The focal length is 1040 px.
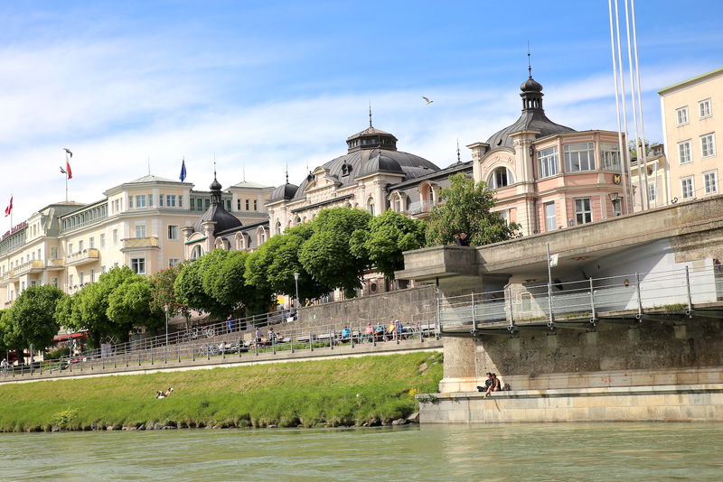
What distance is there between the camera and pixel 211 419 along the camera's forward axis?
4744 cm

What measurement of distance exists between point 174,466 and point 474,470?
33.1ft

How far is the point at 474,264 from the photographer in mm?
37875

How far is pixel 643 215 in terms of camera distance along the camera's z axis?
107 ft

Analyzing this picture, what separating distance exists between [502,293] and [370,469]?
12.9m

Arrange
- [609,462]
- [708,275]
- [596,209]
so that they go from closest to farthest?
[609,462] < [708,275] < [596,209]

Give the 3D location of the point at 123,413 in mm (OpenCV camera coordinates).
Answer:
(-12152, 8832, 52938)

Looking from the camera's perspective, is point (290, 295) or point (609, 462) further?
point (290, 295)

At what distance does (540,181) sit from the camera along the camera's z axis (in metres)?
70.1

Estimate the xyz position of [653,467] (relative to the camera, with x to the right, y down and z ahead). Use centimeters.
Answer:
(673, 521, 2389)

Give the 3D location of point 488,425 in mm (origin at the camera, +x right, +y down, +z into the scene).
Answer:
(4319, 6286, 35281)

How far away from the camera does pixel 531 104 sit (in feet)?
251

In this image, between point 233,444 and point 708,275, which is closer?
point 708,275

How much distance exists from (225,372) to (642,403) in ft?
103

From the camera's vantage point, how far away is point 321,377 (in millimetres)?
49719

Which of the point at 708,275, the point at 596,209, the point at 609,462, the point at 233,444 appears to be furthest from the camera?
the point at 596,209

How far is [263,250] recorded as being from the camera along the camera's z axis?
3115 inches

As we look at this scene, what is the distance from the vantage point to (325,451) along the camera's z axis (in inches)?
1257

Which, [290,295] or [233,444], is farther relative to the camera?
[290,295]

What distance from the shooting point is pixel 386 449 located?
31281 mm

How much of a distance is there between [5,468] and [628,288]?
823 inches

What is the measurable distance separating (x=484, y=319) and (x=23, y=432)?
31.9m

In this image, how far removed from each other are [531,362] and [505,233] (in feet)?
88.2
